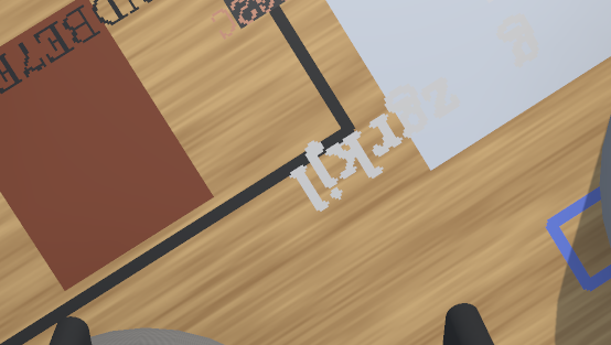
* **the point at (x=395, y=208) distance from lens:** 18.9 centimeters.
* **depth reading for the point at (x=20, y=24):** 17.5 centimeters.
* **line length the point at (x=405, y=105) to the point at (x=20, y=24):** 10.6 centimeters.
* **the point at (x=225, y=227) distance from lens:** 18.4 centimeters.
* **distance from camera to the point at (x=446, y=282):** 19.1 centimeters.
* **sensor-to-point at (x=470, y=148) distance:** 19.1 centimeters.
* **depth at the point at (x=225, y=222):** 18.4 centimeters.
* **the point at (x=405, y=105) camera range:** 18.9 centimeters.
